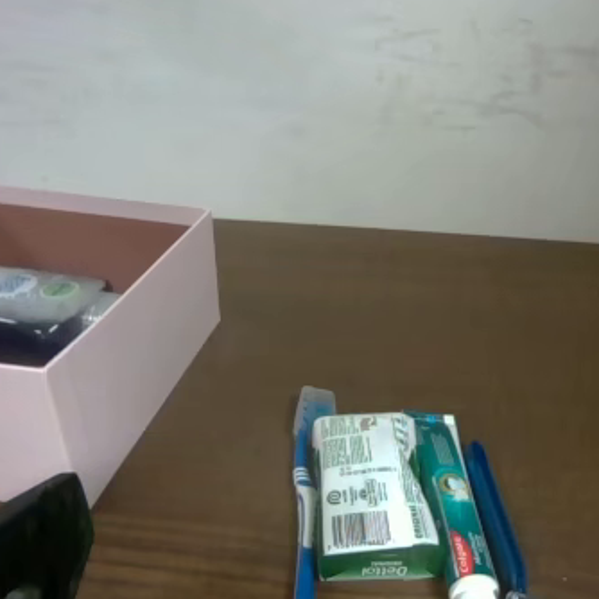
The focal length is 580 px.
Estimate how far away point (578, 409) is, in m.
0.384
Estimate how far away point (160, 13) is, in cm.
52.7
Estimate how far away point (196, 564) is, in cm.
26.8
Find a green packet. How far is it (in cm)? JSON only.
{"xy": [377, 535], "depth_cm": 25.3}
